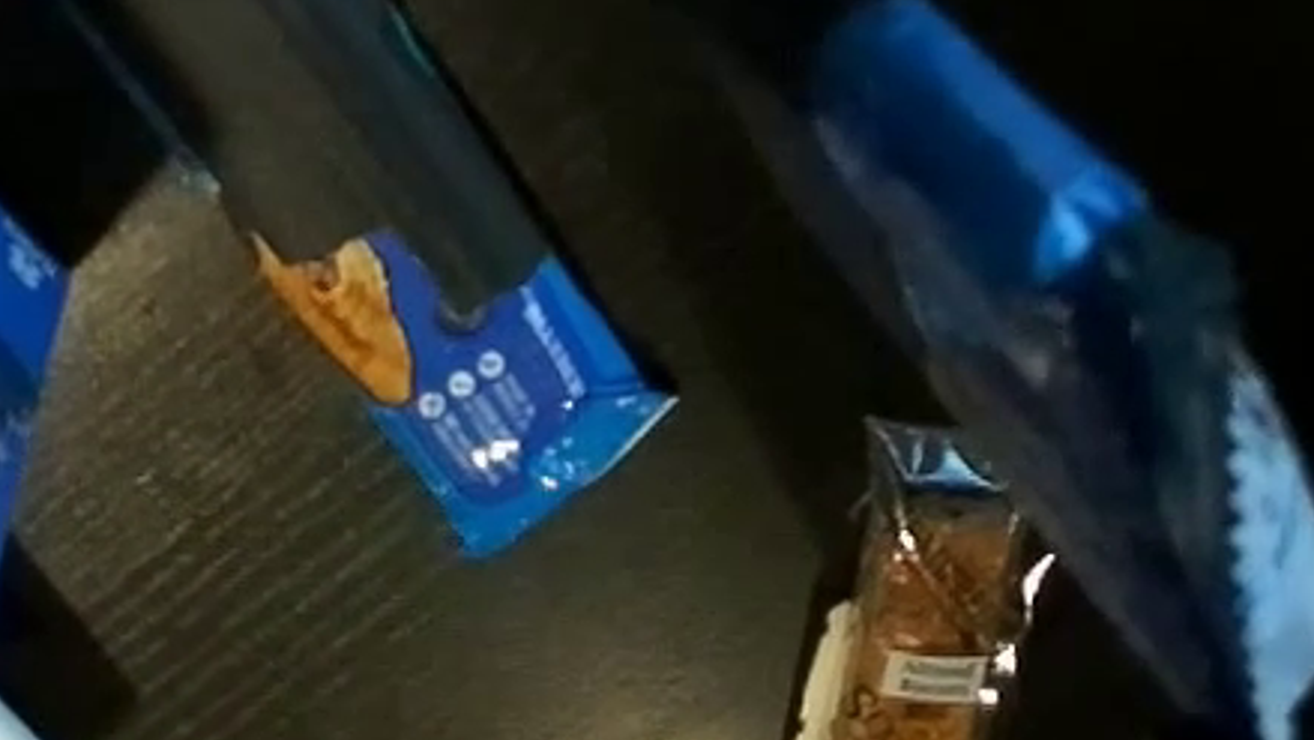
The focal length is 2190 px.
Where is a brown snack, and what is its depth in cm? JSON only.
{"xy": [947, 543], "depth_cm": 42.9}
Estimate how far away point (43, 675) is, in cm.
41.0
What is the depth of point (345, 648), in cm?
42.3
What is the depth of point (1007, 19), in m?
0.392
